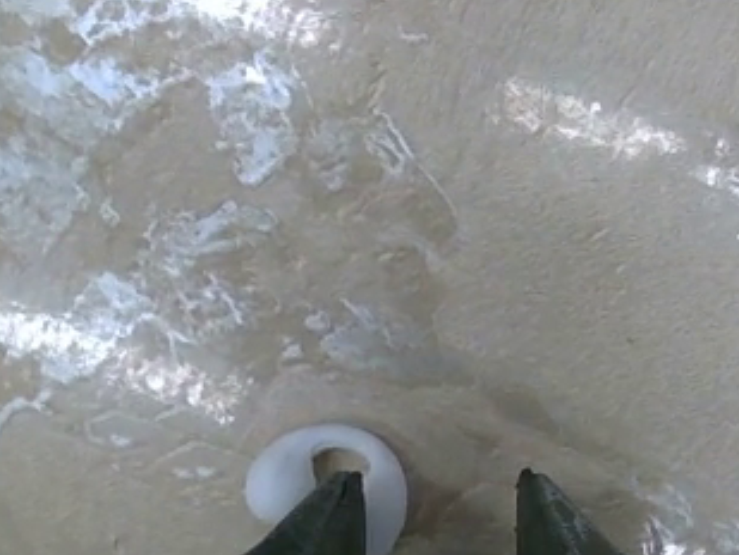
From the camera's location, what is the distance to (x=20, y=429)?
0.177 m

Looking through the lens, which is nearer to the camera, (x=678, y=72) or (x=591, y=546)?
(x=591, y=546)

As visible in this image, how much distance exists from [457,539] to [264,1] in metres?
0.098

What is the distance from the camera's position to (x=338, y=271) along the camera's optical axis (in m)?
0.165

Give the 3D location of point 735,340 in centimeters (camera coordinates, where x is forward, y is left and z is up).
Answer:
(15.3, -6.1, -1.0)

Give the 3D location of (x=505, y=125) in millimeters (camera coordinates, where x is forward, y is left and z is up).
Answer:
(159, -23, 25)

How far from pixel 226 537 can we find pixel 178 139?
71mm

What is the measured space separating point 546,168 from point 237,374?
6.4cm

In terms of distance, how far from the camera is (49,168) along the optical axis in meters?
0.173

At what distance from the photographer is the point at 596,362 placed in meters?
0.157

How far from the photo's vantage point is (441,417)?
6.40 inches

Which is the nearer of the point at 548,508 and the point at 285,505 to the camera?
the point at 548,508

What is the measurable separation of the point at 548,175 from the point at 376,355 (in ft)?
0.139

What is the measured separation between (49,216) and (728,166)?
117mm

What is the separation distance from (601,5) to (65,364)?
0.367ft

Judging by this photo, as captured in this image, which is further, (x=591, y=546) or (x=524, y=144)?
(x=524, y=144)

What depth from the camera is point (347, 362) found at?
0.542ft

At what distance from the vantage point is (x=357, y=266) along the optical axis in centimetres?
16.4

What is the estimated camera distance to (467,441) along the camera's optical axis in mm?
162

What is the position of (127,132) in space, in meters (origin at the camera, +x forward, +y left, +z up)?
(0.170, 0.042, 0.025)

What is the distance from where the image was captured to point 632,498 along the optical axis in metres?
0.157
